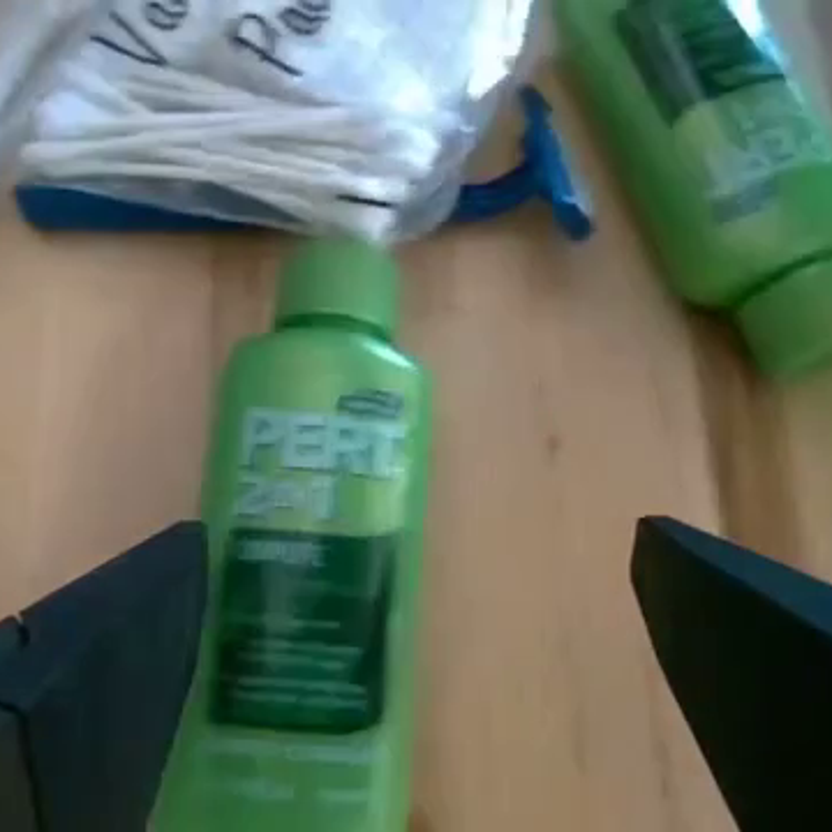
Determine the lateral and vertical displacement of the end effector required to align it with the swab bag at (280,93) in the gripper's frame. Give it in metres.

It's 0.027 metres left and 0.063 metres up in the gripper's frame.

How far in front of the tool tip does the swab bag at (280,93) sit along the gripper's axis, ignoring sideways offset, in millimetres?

About 60 millimetres.

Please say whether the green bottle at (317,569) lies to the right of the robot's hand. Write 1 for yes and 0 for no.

0

